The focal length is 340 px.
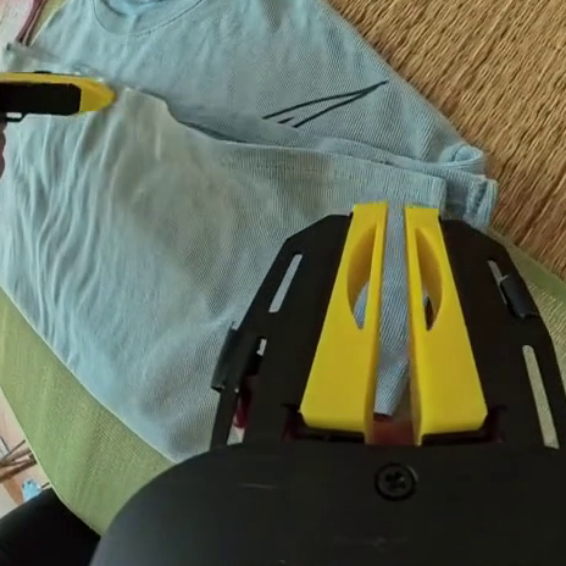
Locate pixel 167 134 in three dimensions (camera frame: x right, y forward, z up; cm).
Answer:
(-12.3, 32.3, 13.9)

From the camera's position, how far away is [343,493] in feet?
0.167

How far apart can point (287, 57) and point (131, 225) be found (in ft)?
0.733

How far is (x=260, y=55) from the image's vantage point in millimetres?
274

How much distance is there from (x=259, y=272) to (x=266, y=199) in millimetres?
61

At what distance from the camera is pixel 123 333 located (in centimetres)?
36.6

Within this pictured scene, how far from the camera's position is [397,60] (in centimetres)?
22.7

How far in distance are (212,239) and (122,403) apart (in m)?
0.214

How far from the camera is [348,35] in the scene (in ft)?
0.745

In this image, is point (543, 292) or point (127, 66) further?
point (127, 66)

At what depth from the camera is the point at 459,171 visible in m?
0.203

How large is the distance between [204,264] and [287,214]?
0.303 feet

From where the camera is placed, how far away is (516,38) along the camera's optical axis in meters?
0.177

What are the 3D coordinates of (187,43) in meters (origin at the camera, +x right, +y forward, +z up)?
(-0.118, 0.305, 0.237)

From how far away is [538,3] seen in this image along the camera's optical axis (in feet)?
0.518

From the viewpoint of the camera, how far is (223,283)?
0.310 m

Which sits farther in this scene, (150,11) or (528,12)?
(150,11)

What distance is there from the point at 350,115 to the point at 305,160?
0.052 meters

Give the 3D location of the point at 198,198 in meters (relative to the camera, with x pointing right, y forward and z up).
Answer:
(-0.080, 0.310, 0.073)

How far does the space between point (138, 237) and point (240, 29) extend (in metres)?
0.225
